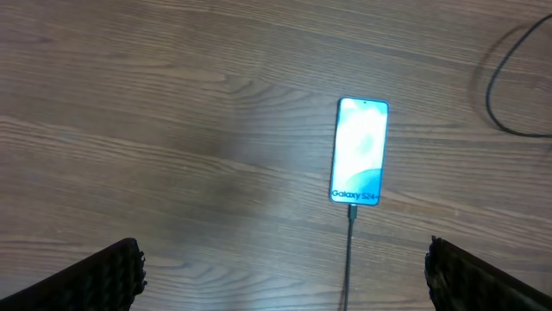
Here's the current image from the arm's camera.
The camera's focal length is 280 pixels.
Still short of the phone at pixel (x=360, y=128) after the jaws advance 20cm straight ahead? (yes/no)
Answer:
yes
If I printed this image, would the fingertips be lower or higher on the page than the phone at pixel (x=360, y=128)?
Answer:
lower
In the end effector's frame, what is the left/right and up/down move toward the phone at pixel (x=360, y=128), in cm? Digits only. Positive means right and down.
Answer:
(12.6, 7.5)
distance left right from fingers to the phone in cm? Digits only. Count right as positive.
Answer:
12.6
